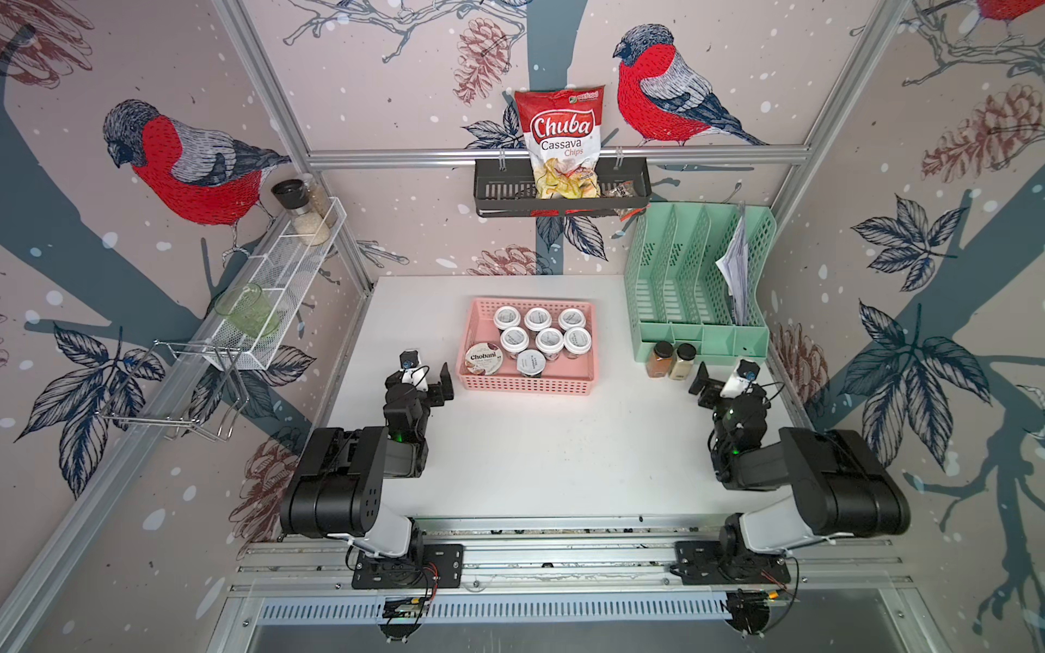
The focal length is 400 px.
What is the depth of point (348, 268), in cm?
119.4
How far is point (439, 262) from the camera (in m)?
1.23
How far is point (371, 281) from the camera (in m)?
1.27
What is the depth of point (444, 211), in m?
1.10
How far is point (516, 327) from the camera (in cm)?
102.7
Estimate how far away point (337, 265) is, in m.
1.17
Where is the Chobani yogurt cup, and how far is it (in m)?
(484, 358), 0.994 m
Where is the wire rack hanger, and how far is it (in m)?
(200, 388), 0.685 m
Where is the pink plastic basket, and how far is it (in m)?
(513, 345), 0.997 m
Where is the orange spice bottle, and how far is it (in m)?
(655, 368), 0.977 m
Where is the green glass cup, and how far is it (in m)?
(246, 305), 0.703 m
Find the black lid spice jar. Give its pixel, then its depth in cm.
(293, 193), 79.6 cm
